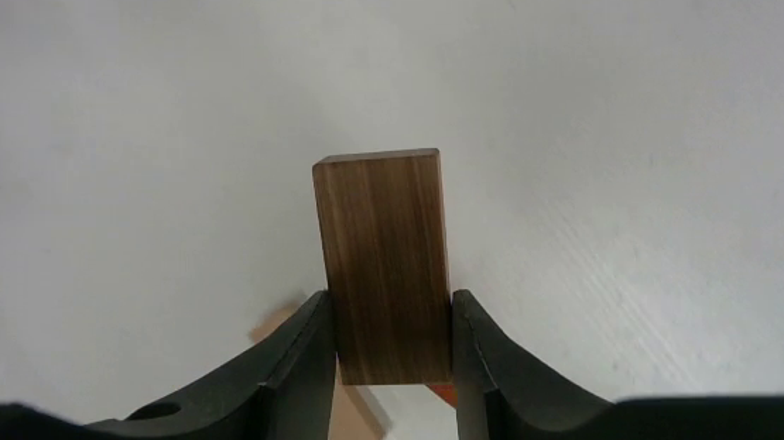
open gripper how much for the small dark-brown wood block located at (x=379, y=202)? 30 mm
What's the biggest dimension of the small dark-brown wood block located at (x=379, y=202)? 60 mm
Depth of the small dark-brown wood block located at (x=379, y=202) from the viewer? 135 mm
